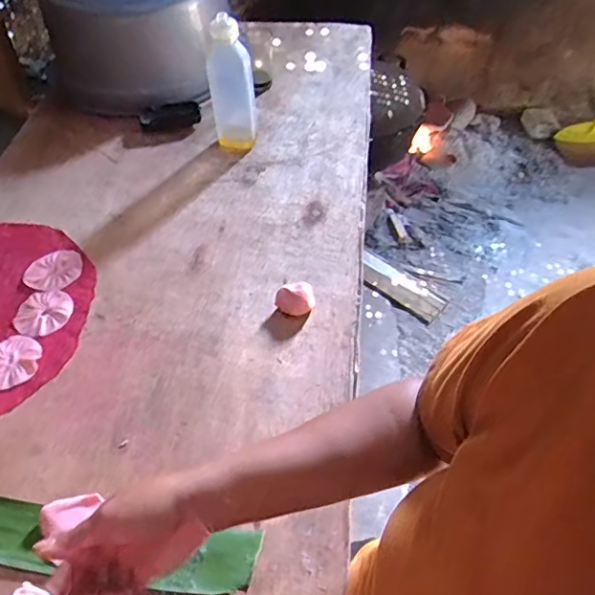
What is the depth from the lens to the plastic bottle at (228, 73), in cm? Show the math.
Opposite edges: (221, 12), (239, 151)
Actual size parallel to the image plane ≈ 23.0 cm
Size in the image = √((239 − 221)² + (151 − 12)²) = 140 px
Focal length ≈ 540 px
Distance = focal length × actual size / size in the image = 540 × 23.0 / 140 = 88.7 cm
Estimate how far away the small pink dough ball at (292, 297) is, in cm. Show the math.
Opposite edges: (274, 299), (315, 300)
Actual size parallel to the image plane ≈ 5.4 cm
Size in the image = √((315 − 274)² + (300 − 299)²) = 41 px
Distance = focal length × actual size / size in the image = 540 × 5.4 / 41 = 71.1 cm
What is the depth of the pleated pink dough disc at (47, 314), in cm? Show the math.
Opposite edges: (15, 314), (72, 314)
Actual size parallel to the image plane ≈ 7.6 cm
Size in the image = 72 − 15 = 57 px
Distance = focal length × actual size / size in the image = 540 × 7.6 / 57 = 72.0 cm
